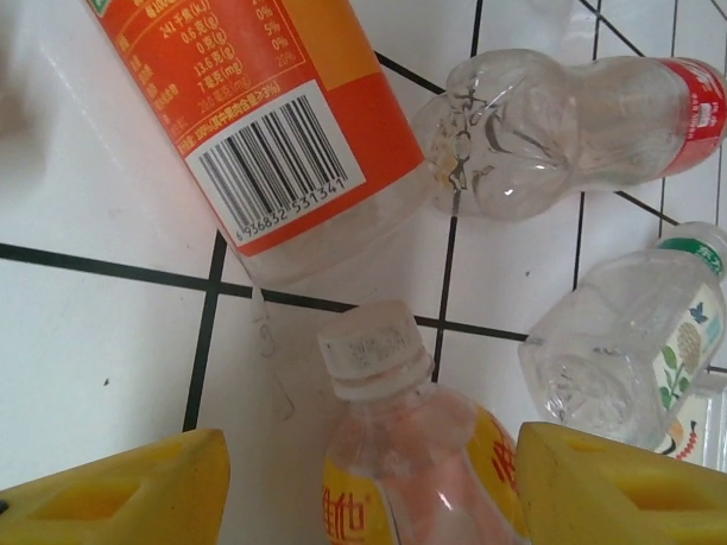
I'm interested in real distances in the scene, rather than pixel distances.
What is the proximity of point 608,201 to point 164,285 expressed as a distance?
260 millimetres

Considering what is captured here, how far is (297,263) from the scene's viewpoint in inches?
4.26

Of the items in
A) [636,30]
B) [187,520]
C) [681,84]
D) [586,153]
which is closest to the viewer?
[187,520]

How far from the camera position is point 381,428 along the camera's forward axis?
0.132 m

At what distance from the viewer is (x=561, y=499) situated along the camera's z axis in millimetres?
73

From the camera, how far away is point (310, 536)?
164mm

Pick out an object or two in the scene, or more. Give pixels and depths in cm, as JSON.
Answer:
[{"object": "pink bottle", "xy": [419, 487], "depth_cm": 12.2}, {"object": "orange-label bottle", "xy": [265, 107], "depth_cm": 9.7}]

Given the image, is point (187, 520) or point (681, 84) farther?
point (681, 84)

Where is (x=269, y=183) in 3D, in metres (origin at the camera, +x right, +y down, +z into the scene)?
(-0.020, -0.019, 0.101)

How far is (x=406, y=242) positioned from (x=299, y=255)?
0.091 m

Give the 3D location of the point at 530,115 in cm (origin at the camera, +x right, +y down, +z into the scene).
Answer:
(5.5, -5.1, 15.4)

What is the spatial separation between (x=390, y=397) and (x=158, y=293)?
74 mm

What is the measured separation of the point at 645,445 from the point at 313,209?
187 millimetres

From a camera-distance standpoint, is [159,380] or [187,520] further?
[159,380]

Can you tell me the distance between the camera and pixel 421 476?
0.123 m

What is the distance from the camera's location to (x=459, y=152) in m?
0.171

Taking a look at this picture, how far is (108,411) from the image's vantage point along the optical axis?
0.129m

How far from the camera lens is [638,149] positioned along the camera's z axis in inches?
8.00
